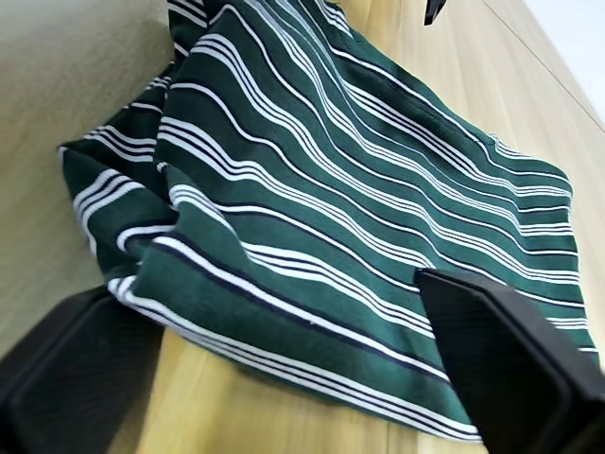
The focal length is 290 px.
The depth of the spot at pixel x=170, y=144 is 3.7 inches.
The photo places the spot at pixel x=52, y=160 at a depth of 3.5 inches.
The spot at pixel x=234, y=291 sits 3.2 inches from the camera.
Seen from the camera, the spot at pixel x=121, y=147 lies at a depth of 3.7 inches.
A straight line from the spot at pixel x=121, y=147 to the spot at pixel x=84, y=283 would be 1.8 inches long.
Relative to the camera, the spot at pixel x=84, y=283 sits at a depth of 3.1 inches.
